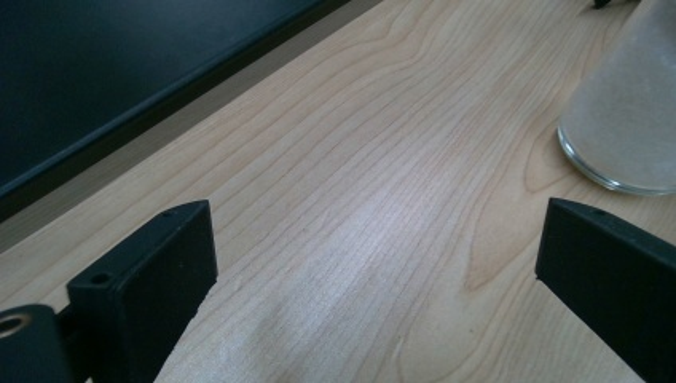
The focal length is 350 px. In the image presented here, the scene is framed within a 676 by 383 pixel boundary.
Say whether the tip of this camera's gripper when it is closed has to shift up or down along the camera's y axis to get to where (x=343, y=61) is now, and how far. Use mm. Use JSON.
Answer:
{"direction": "up", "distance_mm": 102}

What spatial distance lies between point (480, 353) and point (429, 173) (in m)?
0.095

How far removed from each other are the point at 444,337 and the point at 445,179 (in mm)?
85

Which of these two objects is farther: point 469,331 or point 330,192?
point 330,192

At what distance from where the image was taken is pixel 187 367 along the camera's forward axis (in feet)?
0.479

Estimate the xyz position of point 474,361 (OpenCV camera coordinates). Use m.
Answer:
(0.059, 0.073, 0.148)

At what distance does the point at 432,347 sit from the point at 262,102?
0.175 m

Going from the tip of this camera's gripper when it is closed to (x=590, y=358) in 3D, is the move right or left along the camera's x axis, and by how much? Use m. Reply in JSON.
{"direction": "right", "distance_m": 0.099}

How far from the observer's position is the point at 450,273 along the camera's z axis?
0.551 feet

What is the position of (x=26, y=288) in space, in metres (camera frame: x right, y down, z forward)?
(-0.148, 0.046, 0.163)

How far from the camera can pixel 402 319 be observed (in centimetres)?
15.8

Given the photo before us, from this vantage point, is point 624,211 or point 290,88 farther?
point 290,88

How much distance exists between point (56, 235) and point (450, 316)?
0.664 feet

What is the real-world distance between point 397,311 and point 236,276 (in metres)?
0.078

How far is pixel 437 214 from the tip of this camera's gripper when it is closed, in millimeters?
83

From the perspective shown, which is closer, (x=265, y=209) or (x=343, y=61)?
(x=265, y=209)

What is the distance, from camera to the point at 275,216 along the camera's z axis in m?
0.185

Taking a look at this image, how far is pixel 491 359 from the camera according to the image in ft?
0.487

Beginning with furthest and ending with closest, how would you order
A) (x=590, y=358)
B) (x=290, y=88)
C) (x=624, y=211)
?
(x=290, y=88) → (x=624, y=211) → (x=590, y=358)

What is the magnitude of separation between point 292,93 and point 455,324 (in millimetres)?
170

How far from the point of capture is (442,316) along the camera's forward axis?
0.518 feet

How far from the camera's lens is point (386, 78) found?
0.241 m

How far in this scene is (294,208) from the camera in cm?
18.8

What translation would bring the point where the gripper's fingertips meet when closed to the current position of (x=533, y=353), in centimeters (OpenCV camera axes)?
(7.5, 6.3, 3.6)

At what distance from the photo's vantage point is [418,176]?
198mm

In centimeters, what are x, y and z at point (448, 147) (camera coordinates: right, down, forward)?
(6.7, -2.7, 20.9)

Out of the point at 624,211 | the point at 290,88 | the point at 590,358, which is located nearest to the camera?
the point at 590,358
